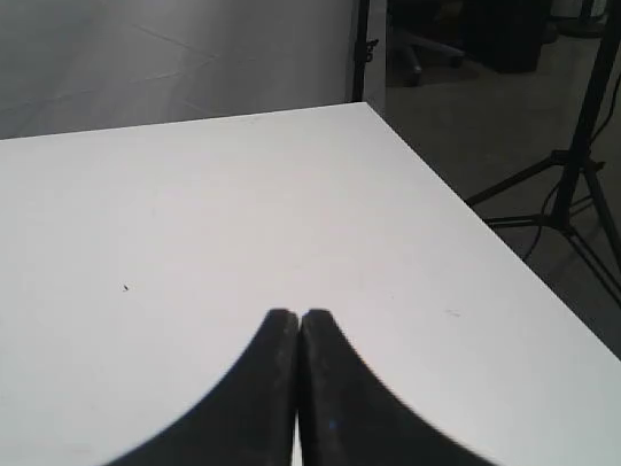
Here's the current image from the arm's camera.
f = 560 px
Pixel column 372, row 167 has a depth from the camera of 57cm.
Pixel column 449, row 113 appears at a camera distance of 288cm.
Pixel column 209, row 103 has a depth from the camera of 115cm.
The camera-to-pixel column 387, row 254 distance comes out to 45cm.
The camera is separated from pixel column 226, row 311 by 39cm.
